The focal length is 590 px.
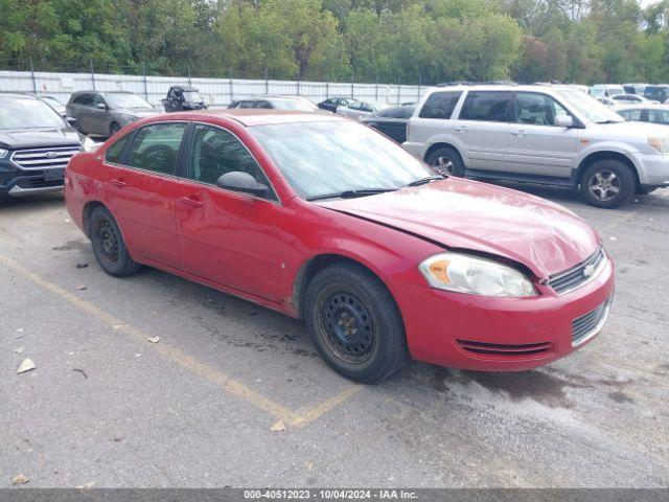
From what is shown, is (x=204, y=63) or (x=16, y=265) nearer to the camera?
(x=16, y=265)

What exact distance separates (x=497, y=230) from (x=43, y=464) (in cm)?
276

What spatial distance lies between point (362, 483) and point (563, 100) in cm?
822

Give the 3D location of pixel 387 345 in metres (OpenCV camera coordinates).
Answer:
(0.31, 0.55, 3.40)

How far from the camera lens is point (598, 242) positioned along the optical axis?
3.97m

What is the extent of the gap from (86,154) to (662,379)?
540 centimetres

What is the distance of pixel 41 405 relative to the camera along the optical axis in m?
3.46

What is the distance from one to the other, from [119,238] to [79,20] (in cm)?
3417

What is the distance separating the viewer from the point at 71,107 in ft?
66.2

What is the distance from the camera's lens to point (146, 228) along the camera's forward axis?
4.99 m

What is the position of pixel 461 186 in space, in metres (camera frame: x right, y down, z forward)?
(1.00, -0.51, 4.63)

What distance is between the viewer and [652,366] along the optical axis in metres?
3.96

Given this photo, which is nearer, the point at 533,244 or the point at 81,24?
the point at 533,244

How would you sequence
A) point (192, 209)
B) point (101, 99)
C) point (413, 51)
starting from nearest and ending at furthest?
point (192, 209), point (101, 99), point (413, 51)

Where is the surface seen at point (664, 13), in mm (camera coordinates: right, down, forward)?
(42071, -30336, 74750)

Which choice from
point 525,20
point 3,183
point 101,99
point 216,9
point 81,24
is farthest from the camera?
point 525,20

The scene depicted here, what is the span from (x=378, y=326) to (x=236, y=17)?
4235 cm

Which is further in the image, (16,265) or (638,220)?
(638,220)

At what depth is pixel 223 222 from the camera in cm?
426

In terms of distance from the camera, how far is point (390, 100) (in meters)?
40.4

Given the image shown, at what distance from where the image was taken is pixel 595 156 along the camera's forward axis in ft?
29.7

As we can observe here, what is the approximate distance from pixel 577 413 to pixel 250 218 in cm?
240

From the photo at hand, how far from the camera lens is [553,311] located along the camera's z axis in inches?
125
